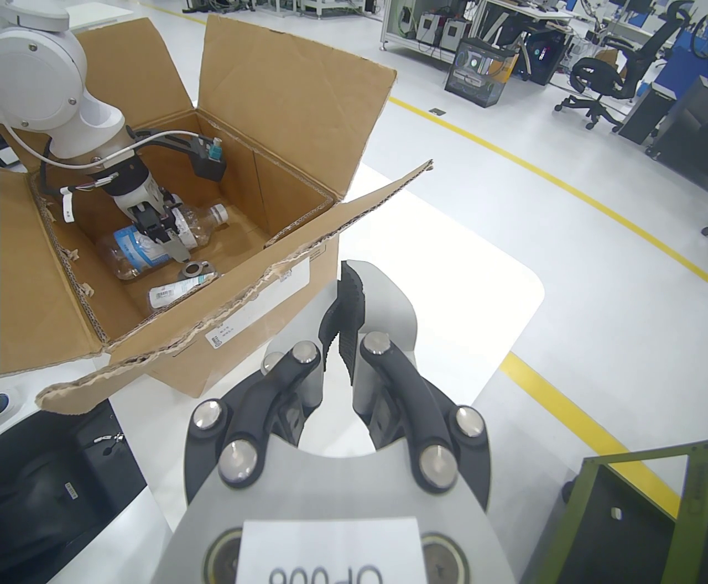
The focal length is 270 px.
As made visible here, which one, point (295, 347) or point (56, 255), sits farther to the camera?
point (56, 255)

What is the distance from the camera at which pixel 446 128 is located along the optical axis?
210.2 cm

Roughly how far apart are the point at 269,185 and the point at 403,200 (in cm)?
28.8

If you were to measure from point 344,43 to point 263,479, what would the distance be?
423.0cm

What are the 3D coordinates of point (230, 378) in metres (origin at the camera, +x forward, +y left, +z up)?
(0.327, 0.138, -0.115)

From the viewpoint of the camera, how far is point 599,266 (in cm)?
138.4

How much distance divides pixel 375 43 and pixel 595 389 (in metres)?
4.197

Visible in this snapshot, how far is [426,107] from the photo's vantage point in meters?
2.291

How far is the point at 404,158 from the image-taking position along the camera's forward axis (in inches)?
70.74

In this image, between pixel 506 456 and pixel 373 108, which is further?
pixel 506 456

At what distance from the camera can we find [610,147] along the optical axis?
2.272 metres

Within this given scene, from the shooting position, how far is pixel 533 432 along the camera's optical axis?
886 millimetres

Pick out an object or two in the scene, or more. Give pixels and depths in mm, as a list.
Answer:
- bottle [124,250]: 353 mm

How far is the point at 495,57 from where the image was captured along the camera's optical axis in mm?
2092

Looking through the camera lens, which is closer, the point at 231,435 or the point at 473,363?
the point at 231,435

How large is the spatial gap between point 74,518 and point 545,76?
483.0cm

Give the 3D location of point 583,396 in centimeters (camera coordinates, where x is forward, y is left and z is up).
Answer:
(97.3, -95.5, -43.7)

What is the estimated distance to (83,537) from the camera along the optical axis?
46.0 centimetres
